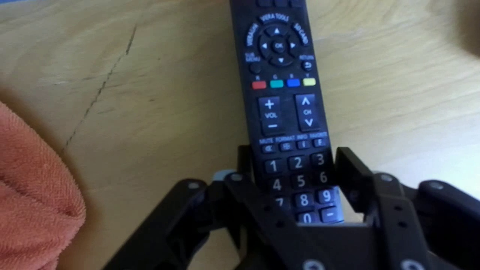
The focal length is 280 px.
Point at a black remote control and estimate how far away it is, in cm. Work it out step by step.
Pixel: (275, 54)
Edge pixels: (246, 117), (322, 104)
Apparent size = √((322 - 246)² + (117 - 104)²) = 77 px
Physical size ≈ 4.6 cm
Distance from the camera = focal length · physical size / apparent size = 280 · 4.6 / 77 = 16.7 cm
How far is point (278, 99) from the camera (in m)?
0.154
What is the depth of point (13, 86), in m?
0.194
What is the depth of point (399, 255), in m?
0.072
